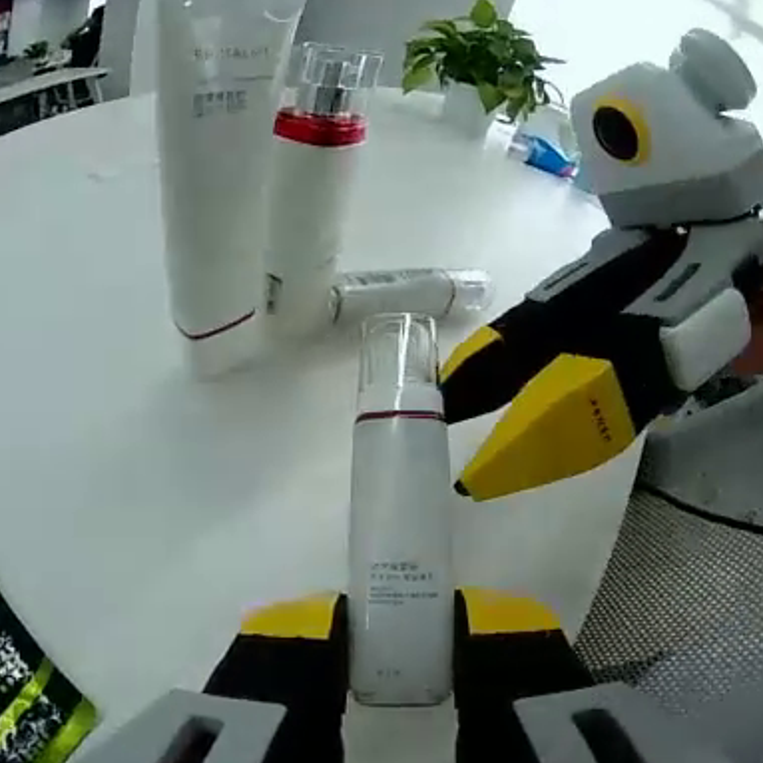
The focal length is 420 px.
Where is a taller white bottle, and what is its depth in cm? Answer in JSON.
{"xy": [303, 206], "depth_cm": 17.9}
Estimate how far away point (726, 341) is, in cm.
9.1
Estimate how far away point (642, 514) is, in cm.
22.5
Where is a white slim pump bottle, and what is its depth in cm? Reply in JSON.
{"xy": [401, 554], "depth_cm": 10.1}
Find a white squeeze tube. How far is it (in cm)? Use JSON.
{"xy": [218, 156], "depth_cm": 12.8}
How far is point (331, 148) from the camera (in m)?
0.160
